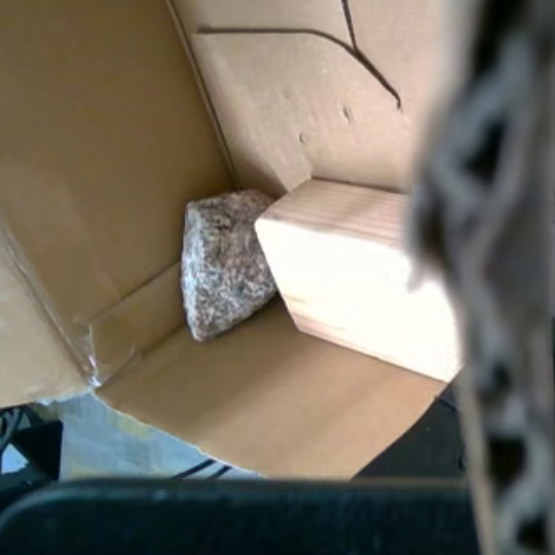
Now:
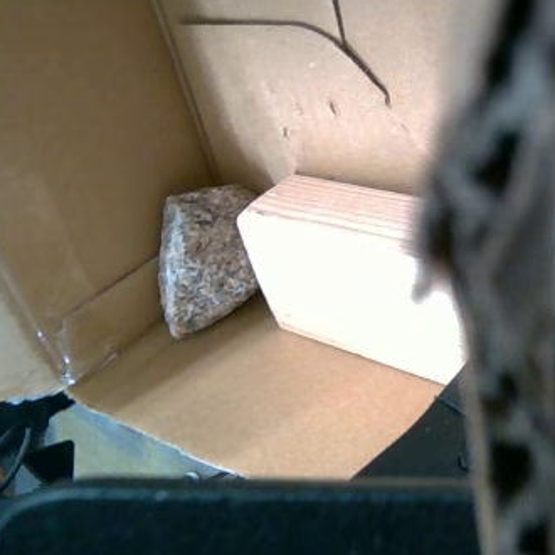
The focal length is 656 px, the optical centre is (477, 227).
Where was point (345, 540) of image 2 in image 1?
on the gripper
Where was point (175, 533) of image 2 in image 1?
on the gripper
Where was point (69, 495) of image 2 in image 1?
on the gripper
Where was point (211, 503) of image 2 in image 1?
on the gripper
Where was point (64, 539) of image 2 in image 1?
on the gripper
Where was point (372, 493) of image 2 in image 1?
on the gripper
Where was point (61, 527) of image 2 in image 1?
on the gripper
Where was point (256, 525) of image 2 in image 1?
on the gripper
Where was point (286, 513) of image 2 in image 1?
on the gripper
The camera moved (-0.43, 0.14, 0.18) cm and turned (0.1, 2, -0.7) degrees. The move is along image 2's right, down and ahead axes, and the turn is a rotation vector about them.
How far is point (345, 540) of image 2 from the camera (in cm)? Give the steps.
Same point in image 1: it moves with the camera, so can't triangulate
Depth ≈ 3.6 cm
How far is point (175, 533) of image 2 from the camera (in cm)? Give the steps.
Same point in image 1: it moves with the camera, so can't triangulate
Depth ≈ 3.5 cm
